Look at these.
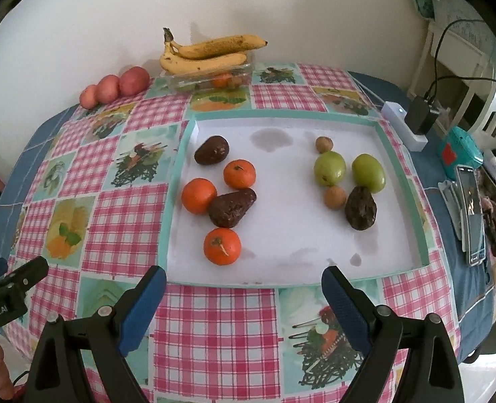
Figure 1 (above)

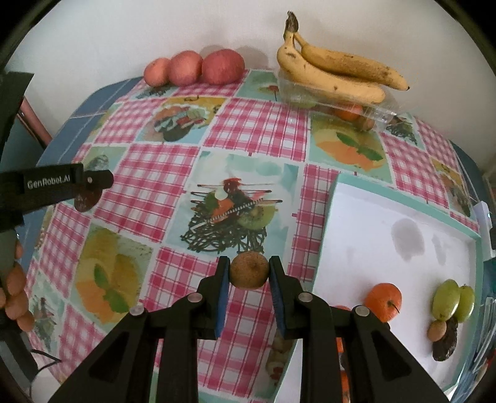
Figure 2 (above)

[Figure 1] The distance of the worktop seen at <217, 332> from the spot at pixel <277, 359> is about 2.5 inches.
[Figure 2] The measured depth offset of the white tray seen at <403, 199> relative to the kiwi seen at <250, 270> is 1.7 inches.
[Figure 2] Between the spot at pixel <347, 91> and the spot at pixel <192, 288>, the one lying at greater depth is the spot at pixel <347, 91>.
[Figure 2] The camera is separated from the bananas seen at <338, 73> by 7.9 inches.
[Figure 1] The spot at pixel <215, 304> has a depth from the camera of 7.2 inches.
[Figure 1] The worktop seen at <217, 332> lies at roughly 6.5 inches from the camera.
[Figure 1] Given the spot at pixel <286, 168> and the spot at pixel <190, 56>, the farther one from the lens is the spot at pixel <190, 56>.
